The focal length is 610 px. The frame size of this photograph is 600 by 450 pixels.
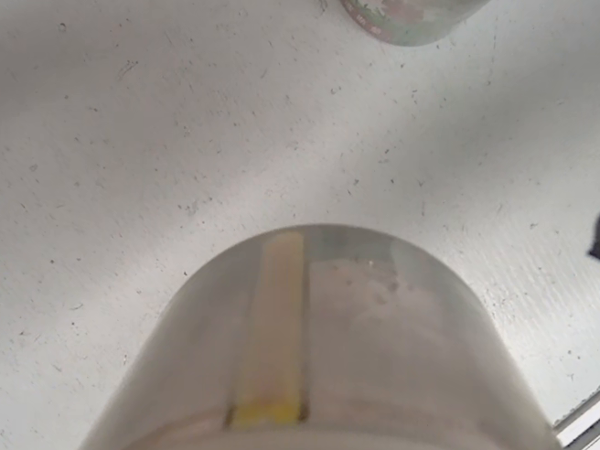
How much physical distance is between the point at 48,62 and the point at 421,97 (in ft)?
0.589

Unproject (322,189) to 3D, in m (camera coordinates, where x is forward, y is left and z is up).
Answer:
(0.315, -0.012, 0.014)

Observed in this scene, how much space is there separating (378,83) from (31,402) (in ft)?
0.739

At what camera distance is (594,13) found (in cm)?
34.8

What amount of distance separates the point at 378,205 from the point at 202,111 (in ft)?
0.320

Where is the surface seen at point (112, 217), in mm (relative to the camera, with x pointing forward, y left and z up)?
(293, 88, 1)

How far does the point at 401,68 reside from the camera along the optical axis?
32.4cm

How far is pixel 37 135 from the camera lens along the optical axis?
0.939ft

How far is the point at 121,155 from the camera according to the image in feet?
0.964

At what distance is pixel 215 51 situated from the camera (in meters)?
0.304

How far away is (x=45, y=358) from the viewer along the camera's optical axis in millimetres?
285

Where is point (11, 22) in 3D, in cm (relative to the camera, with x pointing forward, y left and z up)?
(28.5, 12.8, 8.2)

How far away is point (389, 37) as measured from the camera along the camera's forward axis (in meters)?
0.314

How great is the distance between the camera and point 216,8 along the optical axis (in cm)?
30.5

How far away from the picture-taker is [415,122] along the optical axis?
326 mm

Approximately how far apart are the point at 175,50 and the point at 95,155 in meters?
0.059
